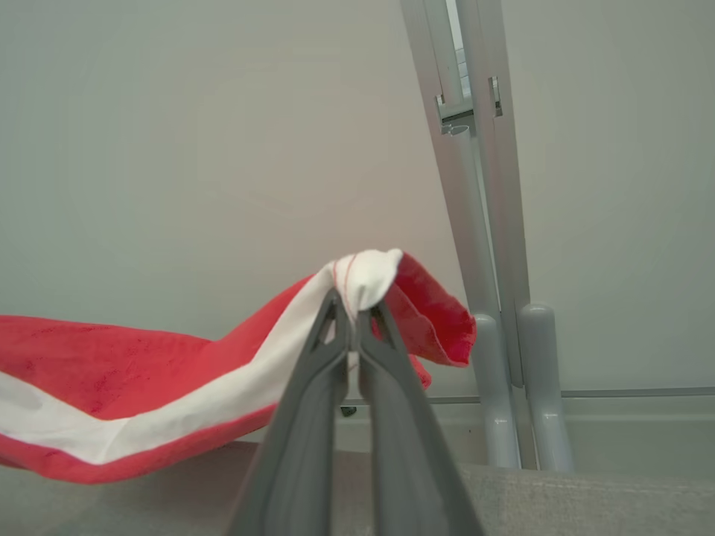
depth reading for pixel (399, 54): 0.31 m.
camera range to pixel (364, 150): 0.36 m.
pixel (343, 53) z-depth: 0.31 m.
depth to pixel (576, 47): 0.28 m.
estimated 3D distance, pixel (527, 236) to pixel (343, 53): 0.25 m.
